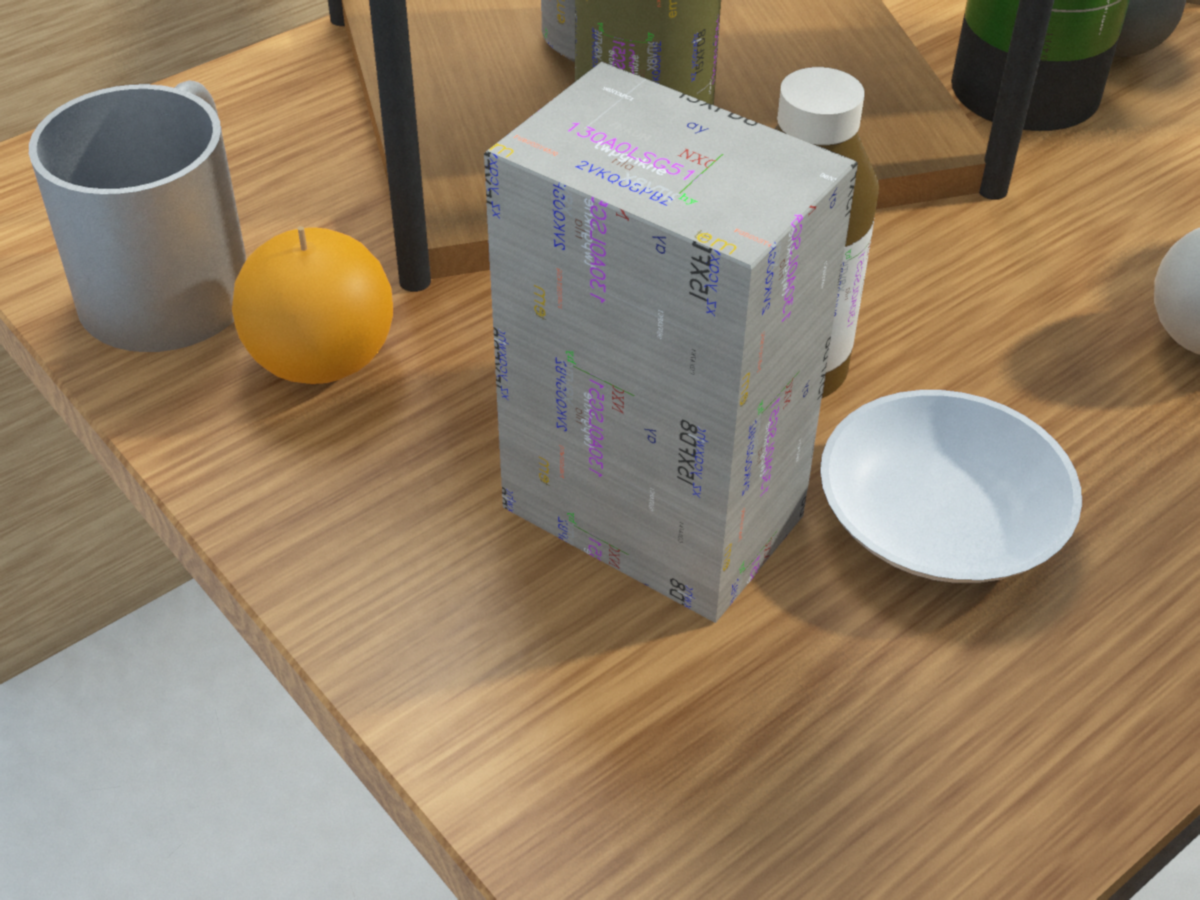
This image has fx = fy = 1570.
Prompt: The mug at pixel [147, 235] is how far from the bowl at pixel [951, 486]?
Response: 33.0 cm

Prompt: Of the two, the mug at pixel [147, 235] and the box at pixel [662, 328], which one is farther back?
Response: the mug

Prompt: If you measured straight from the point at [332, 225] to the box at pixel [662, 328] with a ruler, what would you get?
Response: 28.6 cm

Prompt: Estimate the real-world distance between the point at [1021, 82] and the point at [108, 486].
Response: 97.4 cm

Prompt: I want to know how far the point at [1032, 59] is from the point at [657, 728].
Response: 35.0 cm

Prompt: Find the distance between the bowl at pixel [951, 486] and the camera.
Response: 60.9 cm

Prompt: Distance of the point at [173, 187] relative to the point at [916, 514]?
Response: 31.4 cm

